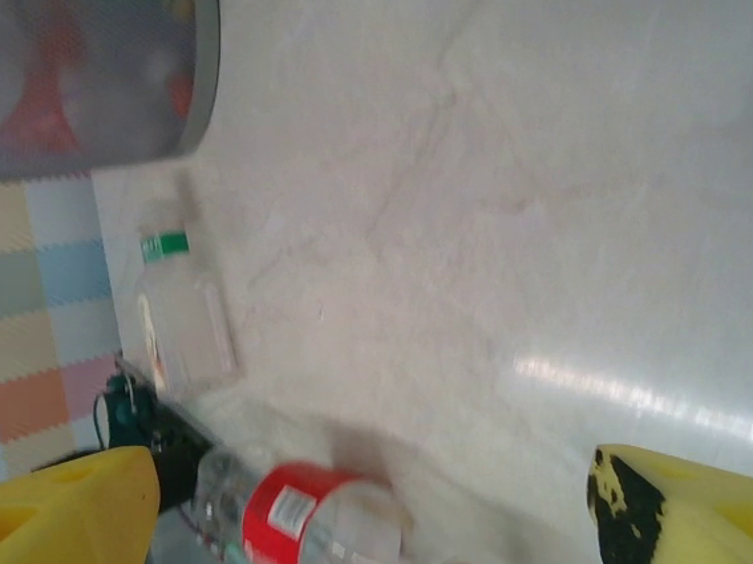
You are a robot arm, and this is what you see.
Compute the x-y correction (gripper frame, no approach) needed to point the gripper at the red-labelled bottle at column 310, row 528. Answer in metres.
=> 0.029 to the left, 0.159 down
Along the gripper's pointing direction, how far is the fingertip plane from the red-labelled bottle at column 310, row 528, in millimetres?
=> 112
